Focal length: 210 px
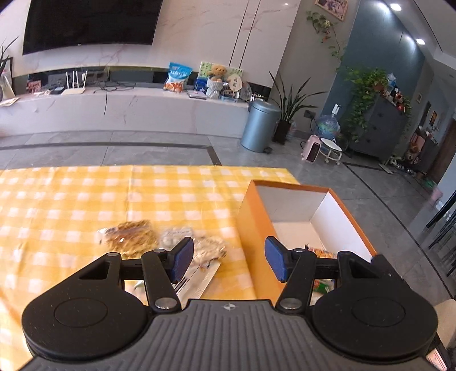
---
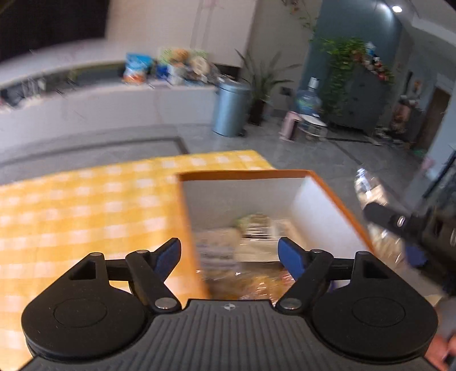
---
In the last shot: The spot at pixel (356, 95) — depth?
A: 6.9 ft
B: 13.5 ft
A
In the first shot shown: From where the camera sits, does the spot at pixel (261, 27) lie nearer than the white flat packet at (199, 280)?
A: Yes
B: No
B
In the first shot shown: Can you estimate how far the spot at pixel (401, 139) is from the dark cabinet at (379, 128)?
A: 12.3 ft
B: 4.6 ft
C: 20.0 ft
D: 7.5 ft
B
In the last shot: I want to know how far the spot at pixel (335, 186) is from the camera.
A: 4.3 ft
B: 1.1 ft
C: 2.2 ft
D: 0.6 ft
A
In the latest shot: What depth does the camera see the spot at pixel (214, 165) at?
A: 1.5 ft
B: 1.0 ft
A
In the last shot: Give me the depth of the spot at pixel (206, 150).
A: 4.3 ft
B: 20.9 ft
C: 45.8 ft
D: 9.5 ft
A
